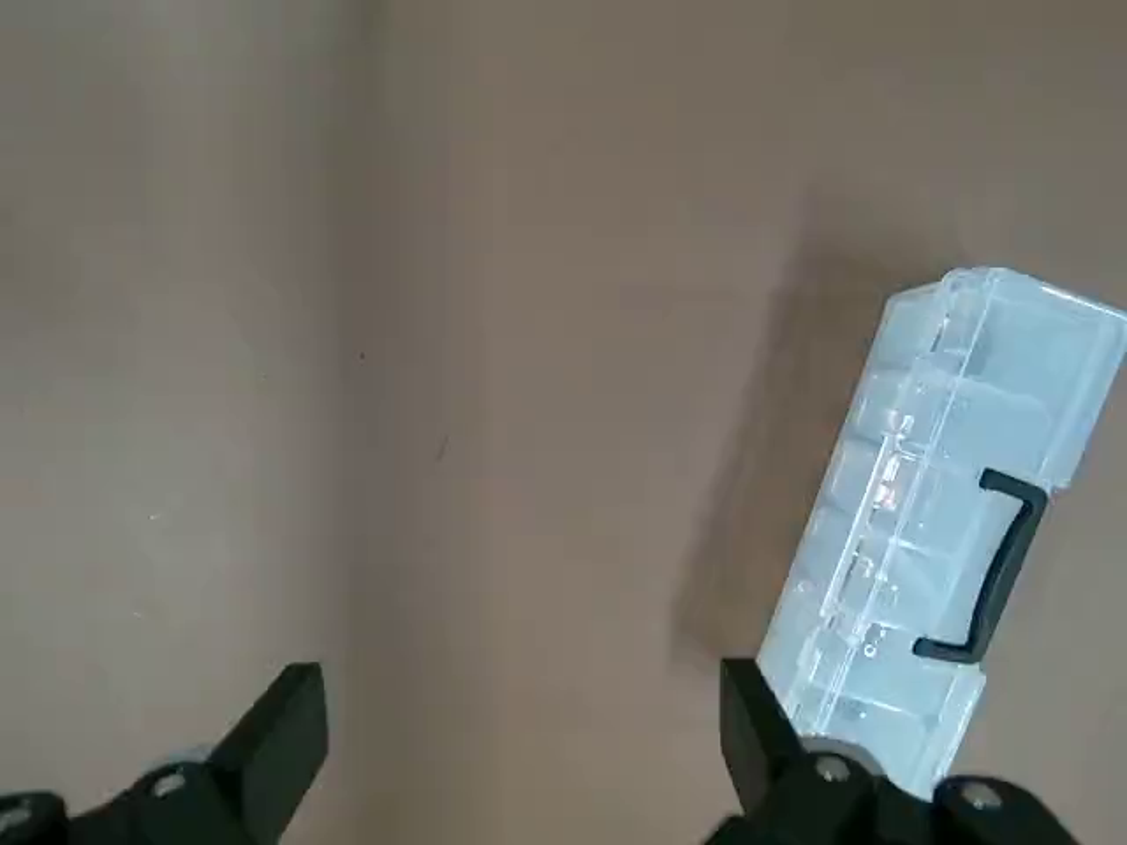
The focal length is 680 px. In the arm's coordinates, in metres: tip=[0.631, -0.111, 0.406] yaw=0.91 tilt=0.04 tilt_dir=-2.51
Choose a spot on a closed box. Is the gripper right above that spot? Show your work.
Closed box: at (932, 530)
Going straight down, the gripper lands at: (578, 442)
Gap right in the picture: about 0.249 m
Gap up in the picture: about -0.053 m
Picture right, in the arm's axes = (cos(yaw), sin(yaw)) = (cos(0.91), sin(0.91)) = (0.614, 0.790)
Picture up, in the arm's axes = (-sin(yaw), cos(yaw)) = (-0.790, 0.614)
Move = gap right * picture right + gap up * picture up = 0.249 * (0.614, 0.790) + (-0.053) * (-0.790, 0.614) = (0.195, 0.164) m
Goal = tip + move = (0.631, -0.111) + (0.195, 0.164) = (0.826, 0.053) m
Length of the move = sqrt(0.195^2 + 0.164^2) = 0.255 m
Lined up (within 0.02 m)? 0.255 >= 0.02, so no
